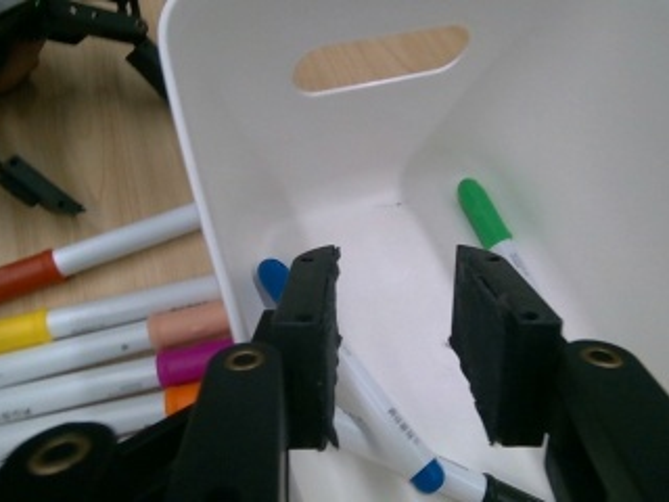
Which is farther out, the surface at <40, 383> or the surface at <84, 434>? -> the surface at <40, 383>
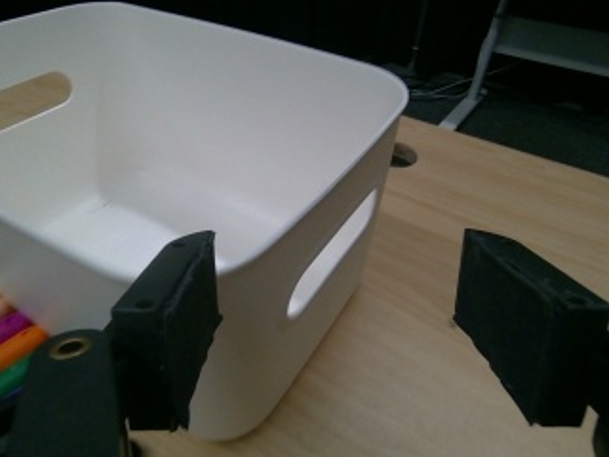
Which is farther out, the surface at <265, 185> or the surface at <375, 149>? -> the surface at <265, 185>
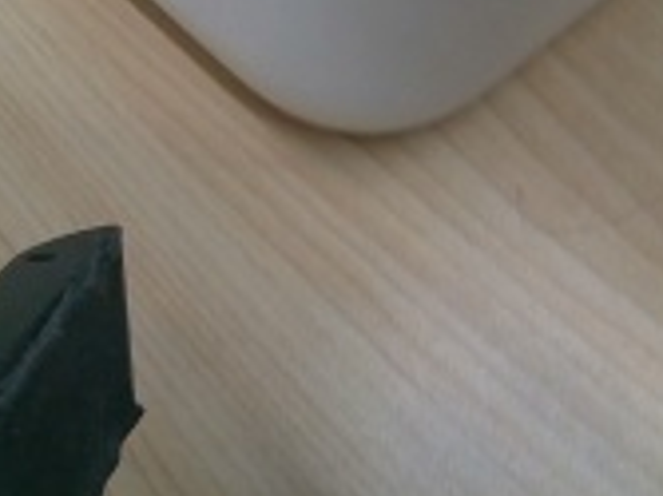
Which is farther out, the surface at <617, 57> or the surface at <426, 184>? -> the surface at <617, 57>
